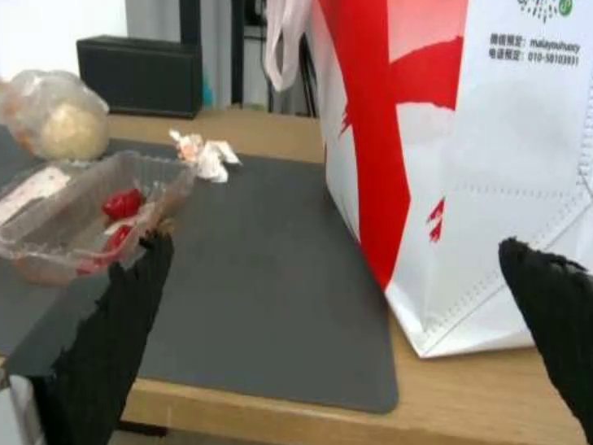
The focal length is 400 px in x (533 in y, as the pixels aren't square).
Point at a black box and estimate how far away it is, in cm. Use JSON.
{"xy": [144, 77], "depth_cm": 75.1}
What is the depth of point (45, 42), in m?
0.86
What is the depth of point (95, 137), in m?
0.53
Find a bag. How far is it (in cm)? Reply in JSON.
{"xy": [504, 93], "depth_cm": 24.3}
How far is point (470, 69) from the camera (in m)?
0.24
